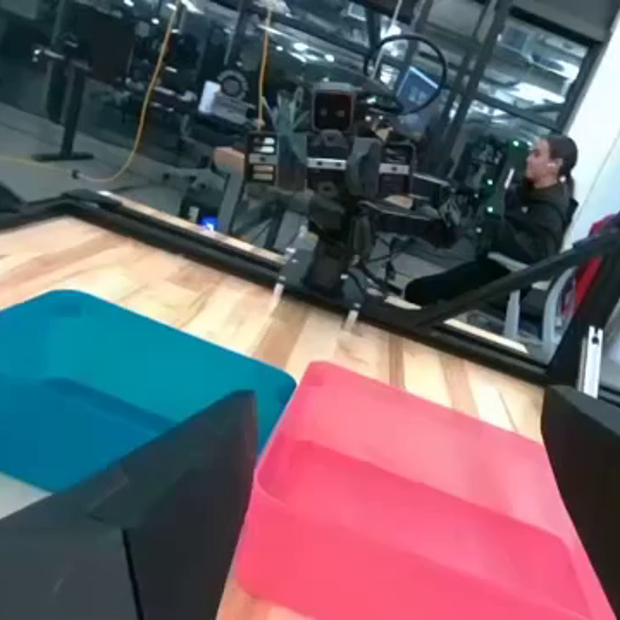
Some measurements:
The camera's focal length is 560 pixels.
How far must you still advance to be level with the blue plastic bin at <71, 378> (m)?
Something like 0.281 m.
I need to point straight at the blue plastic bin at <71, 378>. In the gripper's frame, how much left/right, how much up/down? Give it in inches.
Go 8.6 in left and 5.2 in down.
